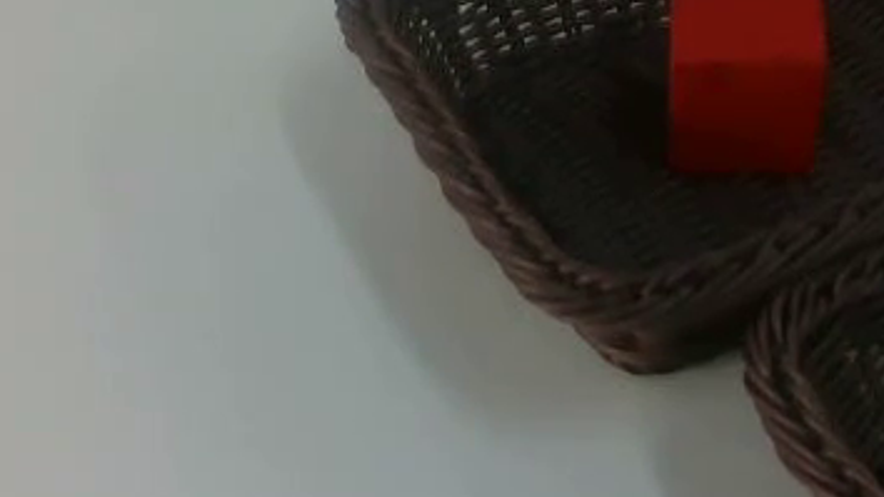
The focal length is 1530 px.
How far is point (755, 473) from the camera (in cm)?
46.3
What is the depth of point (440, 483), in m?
0.462
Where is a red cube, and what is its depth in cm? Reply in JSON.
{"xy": [750, 53], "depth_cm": 48.3}
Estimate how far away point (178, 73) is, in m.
0.582
